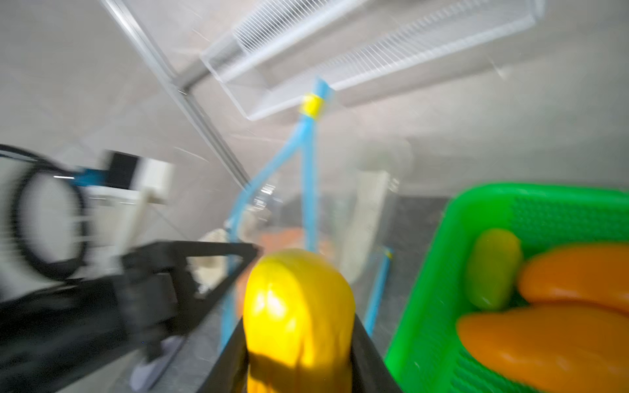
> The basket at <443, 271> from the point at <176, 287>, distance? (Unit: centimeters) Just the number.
30.2
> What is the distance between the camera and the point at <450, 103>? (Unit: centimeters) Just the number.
36.5
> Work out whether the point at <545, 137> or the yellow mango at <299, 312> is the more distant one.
point at <545, 137>
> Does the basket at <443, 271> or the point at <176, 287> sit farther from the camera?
basket at <443, 271>
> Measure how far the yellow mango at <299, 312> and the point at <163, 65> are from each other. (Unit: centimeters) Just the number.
80.1
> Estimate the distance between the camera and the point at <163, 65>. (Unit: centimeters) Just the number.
63.9
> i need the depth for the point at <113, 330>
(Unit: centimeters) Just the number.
13.7
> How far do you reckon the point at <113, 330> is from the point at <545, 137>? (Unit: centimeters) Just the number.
55.3
